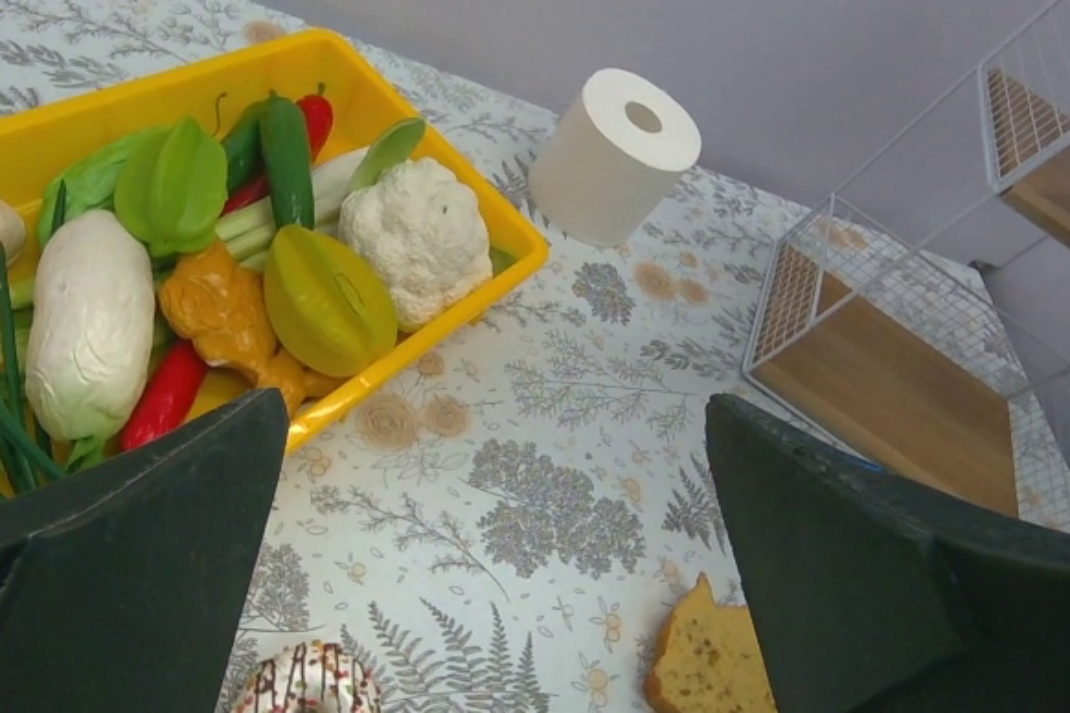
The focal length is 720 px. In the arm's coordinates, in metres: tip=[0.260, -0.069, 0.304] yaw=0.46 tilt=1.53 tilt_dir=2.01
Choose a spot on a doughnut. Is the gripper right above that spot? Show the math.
Doughnut: pixel (307, 702)
Spot straight below the gripper: (265, 659)
Offset right in the image: about 0.022 m
Offset up in the image: about -0.016 m
Image right, in the arm's axes = (cos(yaw), sin(yaw)) = (cos(0.46), sin(0.46)) = (0.896, 0.444)
Image up, in the arm's axes = (-sin(yaw), cos(yaw)) = (-0.444, 0.896)
Move = offset right * image right + offset up * image up = 0.022 * (0.896, 0.444) + (-0.016) * (-0.444, 0.896) = (0.027, -0.005) m
Target = tip + move = (0.260, -0.069) + (0.027, -0.005) = (0.287, -0.074) m
Length of the move = sqrt(0.027^2 + (-0.005)^2) = 0.027 m
Lined up (within 0.02 m)? 0.027 >= 0.02, so no
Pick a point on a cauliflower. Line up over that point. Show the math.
Cauliflower: pixel (418, 228)
Spot straight below the gripper: (265, 659)
Offset right in the image: about 0.032 m
Offset up in the image: about 0.233 m
Image right, in the arm's axes = (cos(yaw), sin(yaw)) = (cos(0.46), sin(0.46)) = (0.896, 0.444)
Image up, in the arm's axes = (-sin(yaw), cos(yaw)) = (-0.444, 0.896)
Move = offset right * image right + offset up * image up = 0.032 * (0.896, 0.444) + 0.233 * (-0.444, 0.896) = (-0.075, 0.223) m
Target = tip + move = (0.260, -0.069) + (-0.075, 0.223) = (0.185, 0.154) m
Length of the move = sqrt((-0.075)^2 + 0.223^2) = 0.235 m
Already lined up (within 0.02 m)? 0.235 >= 0.02, so no
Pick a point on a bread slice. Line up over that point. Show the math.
Bread slice: pixel (708, 688)
Spot straight below the gripper: (265, 659)
Offset right in the image: about 0.254 m
Offset up in the image: about 0.008 m, ignoring height (the point only appears below the landing spot because of the viewpoint)
Image right, in the arm's axes = (cos(yaw), sin(yaw)) = (cos(0.46), sin(0.46)) = (0.896, 0.444)
Image up, in the arm's axes = (-sin(yaw), cos(yaw)) = (-0.444, 0.896)
Move = offset right * image right + offset up * image up = 0.254 * (0.896, 0.444) + 0.008 * (-0.444, 0.896) = (0.224, 0.120) m
Target = tip + move = (0.260, -0.069) + (0.224, 0.120) = (0.484, 0.051) m
Length of the move = sqrt(0.224^2 + 0.120^2) = 0.254 m
Already lined up (within 0.02 m)? 0.254 >= 0.02, so no
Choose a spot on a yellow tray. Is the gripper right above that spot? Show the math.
Yellow tray: pixel (10, 155)
Spot straight below the gripper: (265, 659)
Offset right in the image: about -0.193 m
Offset up in the image: about 0.236 m
Image right, in the arm's axes = (cos(yaw), sin(yaw)) = (cos(0.46), sin(0.46)) = (0.896, 0.444)
Image up, in the arm's axes = (-sin(yaw), cos(yaw)) = (-0.444, 0.896)
Move = offset right * image right + offset up * image up = -0.193 * (0.896, 0.444) + 0.236 * (-0.444, 0.896) = (-0.278, 0.126) m
Target = tip + move = (0.260, -0.069) + (-0.278, 0.126) = (-0.018, 0.057) m
Length of the move = sqrt((-0.278)^2 + 0.126^2) = 0.305 m
Lined up (within 0.02 m)? 0.305 >= 0.02, so no
